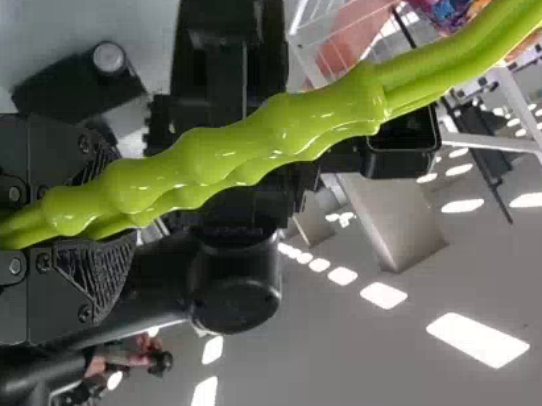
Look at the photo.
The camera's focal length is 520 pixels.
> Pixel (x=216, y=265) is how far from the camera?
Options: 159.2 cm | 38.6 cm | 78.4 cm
38.6 cm
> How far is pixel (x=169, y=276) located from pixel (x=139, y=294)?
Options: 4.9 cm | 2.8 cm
2.8 cm
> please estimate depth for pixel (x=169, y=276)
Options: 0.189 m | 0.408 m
0.408 m
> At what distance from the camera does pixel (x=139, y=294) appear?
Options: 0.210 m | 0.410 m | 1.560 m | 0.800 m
0.410 m
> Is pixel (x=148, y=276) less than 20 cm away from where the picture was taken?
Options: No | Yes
No
